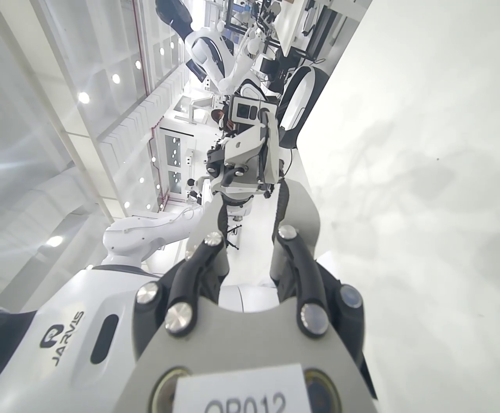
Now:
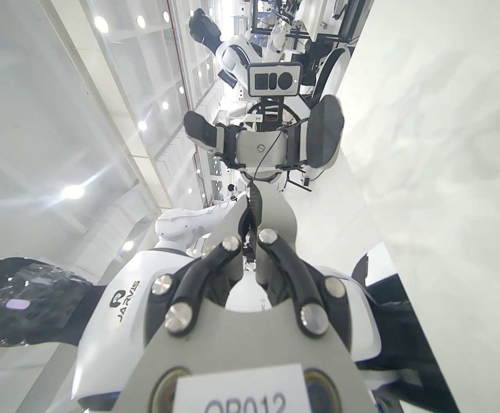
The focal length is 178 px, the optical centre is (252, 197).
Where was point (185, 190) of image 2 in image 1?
[136, 179]
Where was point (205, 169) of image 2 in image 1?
[162, 158]
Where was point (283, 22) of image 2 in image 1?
[258, 30]
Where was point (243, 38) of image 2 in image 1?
[216, 32]
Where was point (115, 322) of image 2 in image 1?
[49, 366]
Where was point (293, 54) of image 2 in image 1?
[263, 59]
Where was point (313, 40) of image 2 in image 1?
[285, 53]
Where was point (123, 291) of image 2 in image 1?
[61, 326]
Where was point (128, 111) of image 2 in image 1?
[64, 77]
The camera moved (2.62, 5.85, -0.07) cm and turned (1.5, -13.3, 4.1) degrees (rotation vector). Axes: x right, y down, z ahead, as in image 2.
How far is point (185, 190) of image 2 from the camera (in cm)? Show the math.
Match in image 1: (136, 179)
Lens distortion: small
Without the rotation = (136, 179) rotated by (-1.5, 13.3, -4.1) degrees = (187, 191)
Shift in x = 187 − 185 = 2 px, too small to triangulate
Depth ≈ 598.8 cm
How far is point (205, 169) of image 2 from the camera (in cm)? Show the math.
Match in image 1: (162, 158)
Lens distortion: small
Without the rotation = (162, 158) rotated by (-1.5, 13.3, -4.1) degrees = (207, 170)
Shift in x = 207 − 205 = 2 px, too small to triangulate
Depth ≈ 597.2 cm
